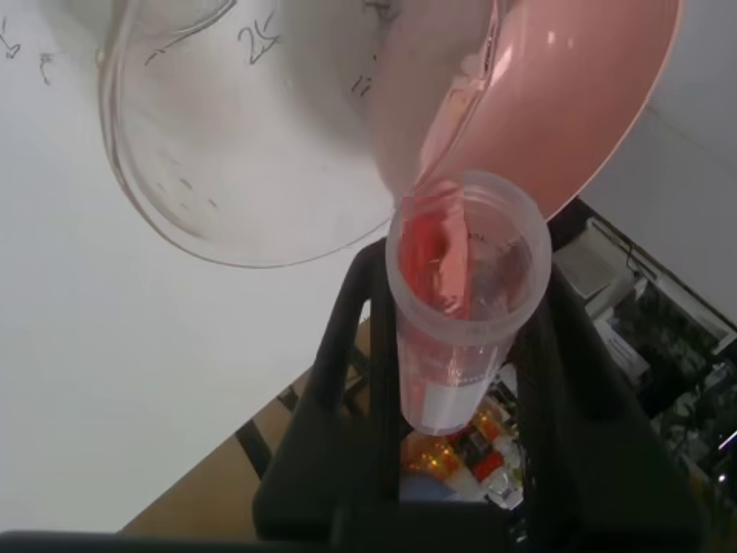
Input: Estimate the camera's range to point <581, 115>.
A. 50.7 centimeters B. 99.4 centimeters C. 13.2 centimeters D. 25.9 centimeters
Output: D
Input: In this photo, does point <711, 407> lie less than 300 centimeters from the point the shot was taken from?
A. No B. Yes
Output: B
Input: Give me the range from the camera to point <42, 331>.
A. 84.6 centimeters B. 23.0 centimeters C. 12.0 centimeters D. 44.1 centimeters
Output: B
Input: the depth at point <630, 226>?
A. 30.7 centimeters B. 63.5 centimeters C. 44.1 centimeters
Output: B
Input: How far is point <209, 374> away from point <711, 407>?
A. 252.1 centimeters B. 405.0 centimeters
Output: A
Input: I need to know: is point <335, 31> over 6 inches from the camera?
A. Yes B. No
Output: A
